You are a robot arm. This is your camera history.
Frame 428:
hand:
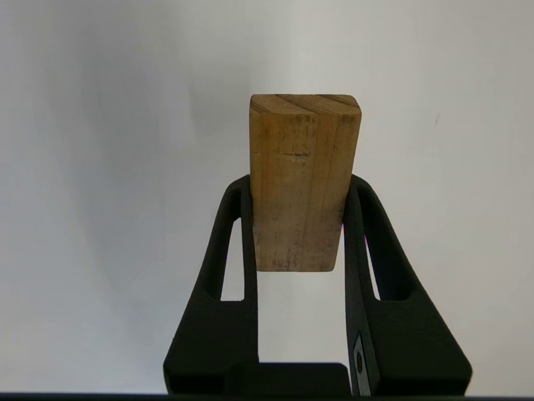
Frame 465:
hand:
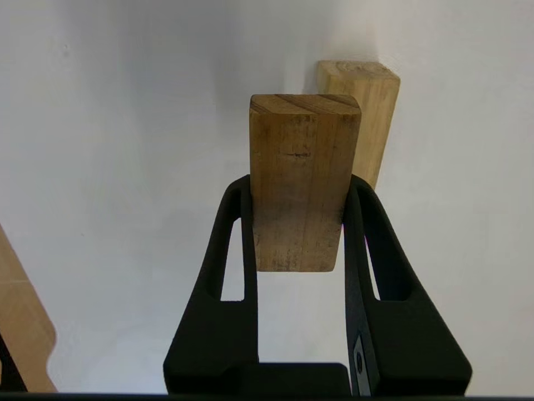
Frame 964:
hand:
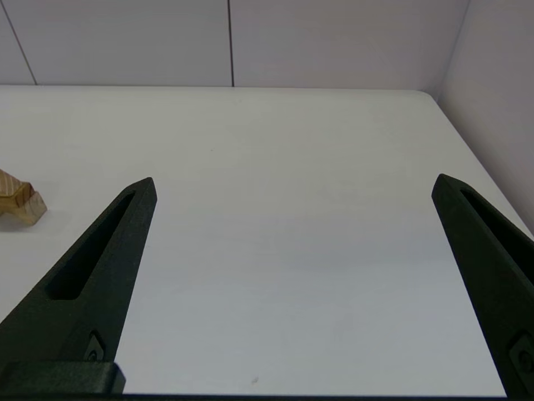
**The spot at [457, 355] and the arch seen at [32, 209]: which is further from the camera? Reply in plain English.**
The arch seen at [32, 209] is the farther one.

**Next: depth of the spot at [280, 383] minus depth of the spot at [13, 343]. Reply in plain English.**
The spot at [280, 383] sits 0.199 meters further back.

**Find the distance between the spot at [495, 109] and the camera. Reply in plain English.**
Around 0.503 meters.

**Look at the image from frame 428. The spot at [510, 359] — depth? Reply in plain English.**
0.432 meters.

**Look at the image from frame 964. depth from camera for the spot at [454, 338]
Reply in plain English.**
Maybe 0.293 meters.

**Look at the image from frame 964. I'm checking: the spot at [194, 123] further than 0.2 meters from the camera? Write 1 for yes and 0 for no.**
1

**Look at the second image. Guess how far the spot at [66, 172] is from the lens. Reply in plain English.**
Roughly 0.230 meters from the viewpoint.

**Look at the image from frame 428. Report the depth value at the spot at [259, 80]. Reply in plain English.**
Around 0.233 meters.

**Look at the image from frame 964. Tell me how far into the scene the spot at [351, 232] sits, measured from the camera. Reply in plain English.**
The depth is 0.389 meters.

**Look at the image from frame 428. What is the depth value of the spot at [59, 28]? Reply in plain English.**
The spot at [59, 28] sits about 0.196 meters away.

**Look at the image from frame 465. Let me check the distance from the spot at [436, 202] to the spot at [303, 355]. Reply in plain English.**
It's about 0.188 meters.

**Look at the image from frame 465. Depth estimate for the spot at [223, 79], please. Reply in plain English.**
Roughly 0.211 meters from the viewpoint.

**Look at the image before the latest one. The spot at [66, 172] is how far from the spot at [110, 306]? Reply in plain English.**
0.122 meters or so.

